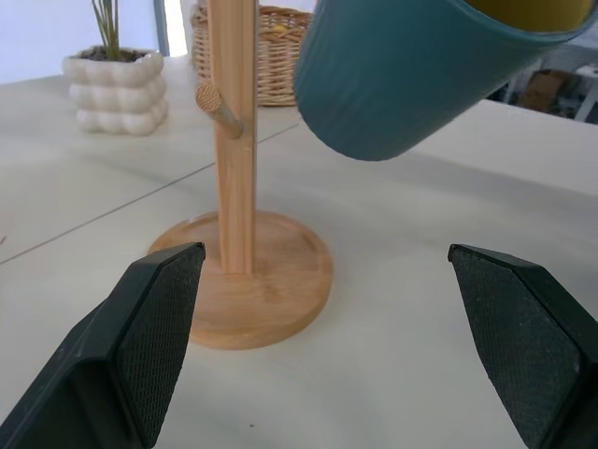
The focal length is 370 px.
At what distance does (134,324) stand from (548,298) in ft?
0.245

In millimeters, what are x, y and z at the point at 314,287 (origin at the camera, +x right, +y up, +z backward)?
(10, -40, -237)

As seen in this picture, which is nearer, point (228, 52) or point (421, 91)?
point (421, 91)

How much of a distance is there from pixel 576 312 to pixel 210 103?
116 mm

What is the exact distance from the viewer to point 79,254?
263mm

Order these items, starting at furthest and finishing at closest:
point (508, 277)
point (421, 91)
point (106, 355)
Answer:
point (421, 91)
point (508, 277)
point (106, 355)

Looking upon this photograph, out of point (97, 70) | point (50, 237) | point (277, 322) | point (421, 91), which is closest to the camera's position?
point (421, 91)

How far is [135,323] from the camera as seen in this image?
63mm

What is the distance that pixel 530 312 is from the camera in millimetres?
70

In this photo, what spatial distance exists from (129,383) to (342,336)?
0.174m

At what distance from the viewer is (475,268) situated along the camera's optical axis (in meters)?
0.092

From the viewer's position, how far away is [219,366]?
7.90 inches

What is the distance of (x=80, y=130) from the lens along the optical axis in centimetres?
43.0

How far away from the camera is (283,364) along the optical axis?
20.4 centimetres

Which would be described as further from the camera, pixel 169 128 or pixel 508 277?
pixel 169 128

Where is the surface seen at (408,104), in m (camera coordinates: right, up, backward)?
(0.040, 0.044, -0.134)

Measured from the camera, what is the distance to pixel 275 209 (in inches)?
12.60

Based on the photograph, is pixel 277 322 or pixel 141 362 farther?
pixel 277 322

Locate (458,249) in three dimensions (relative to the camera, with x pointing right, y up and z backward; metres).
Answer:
(0.044, -0.007, -0.101)

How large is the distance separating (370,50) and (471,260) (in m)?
0.075

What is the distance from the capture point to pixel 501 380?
7.7 cm

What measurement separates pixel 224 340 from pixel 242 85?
0.444 ft

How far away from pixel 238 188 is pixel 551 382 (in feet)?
0.547
